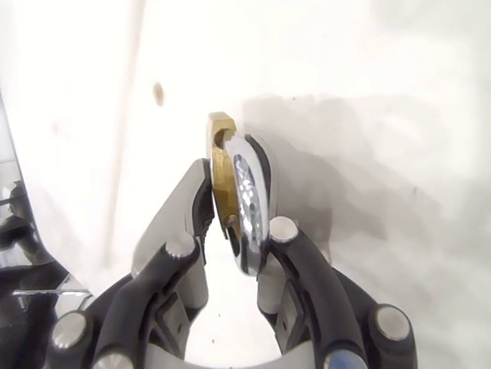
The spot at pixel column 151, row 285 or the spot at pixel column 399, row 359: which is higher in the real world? spot at pixel column 151, row 285
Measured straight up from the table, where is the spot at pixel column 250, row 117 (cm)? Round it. 0
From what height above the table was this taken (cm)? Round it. 10
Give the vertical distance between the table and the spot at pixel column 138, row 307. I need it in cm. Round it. 8
